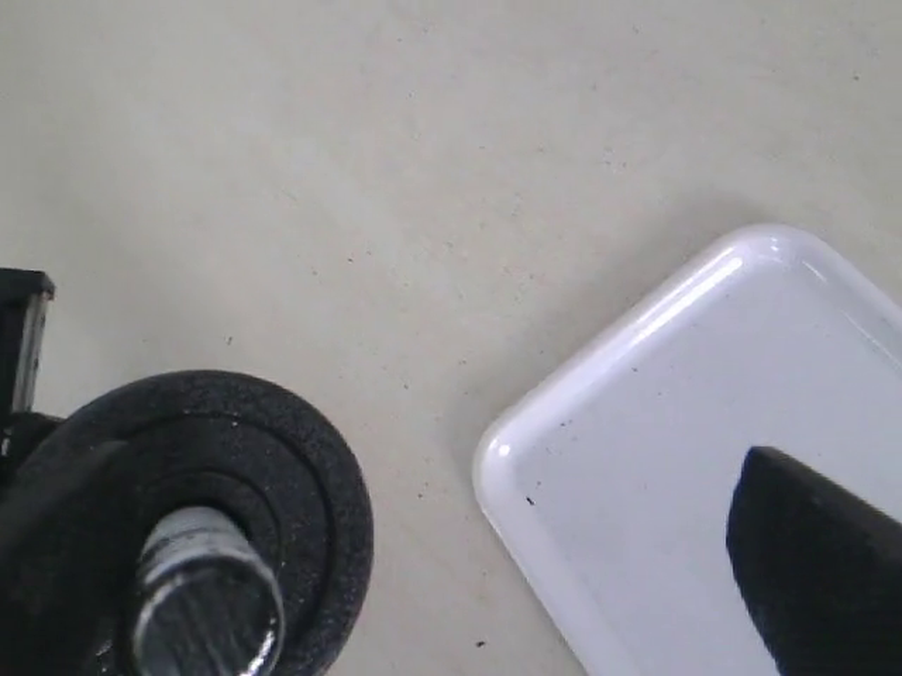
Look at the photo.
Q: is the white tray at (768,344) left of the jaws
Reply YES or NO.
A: NO
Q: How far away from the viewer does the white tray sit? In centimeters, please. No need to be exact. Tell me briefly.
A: Estimated at 30 cm.
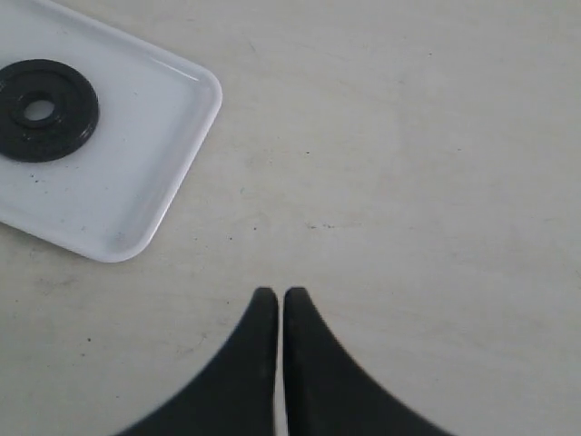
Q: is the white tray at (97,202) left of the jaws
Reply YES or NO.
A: YES
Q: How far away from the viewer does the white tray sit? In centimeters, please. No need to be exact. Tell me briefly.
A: Estimated at 36 cm.
